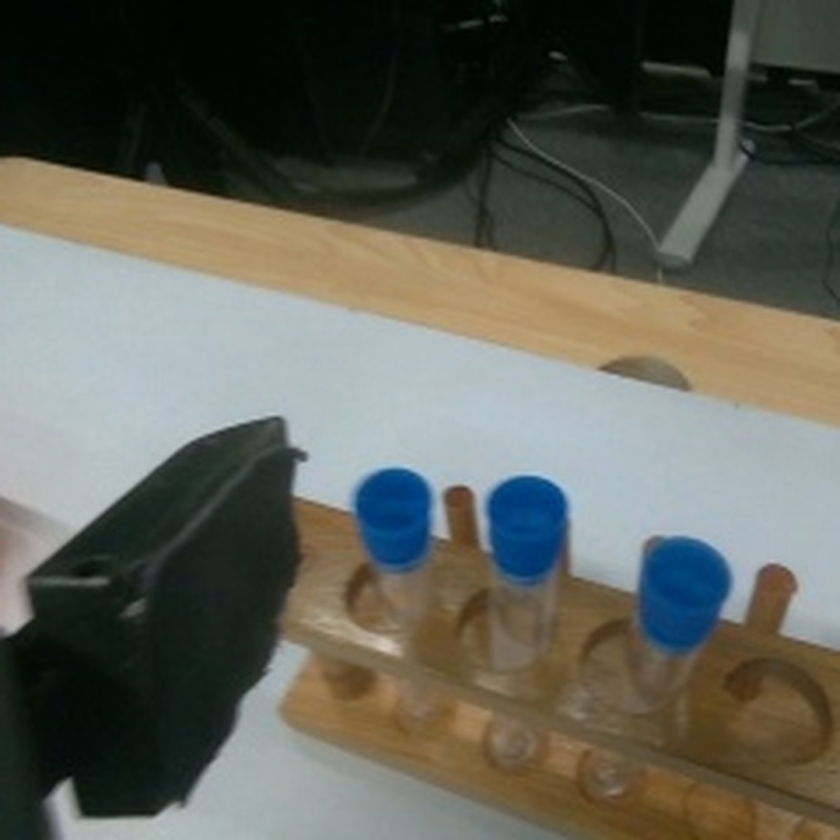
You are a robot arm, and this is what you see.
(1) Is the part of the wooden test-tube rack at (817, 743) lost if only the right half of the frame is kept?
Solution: no
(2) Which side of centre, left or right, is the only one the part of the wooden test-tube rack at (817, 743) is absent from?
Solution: left
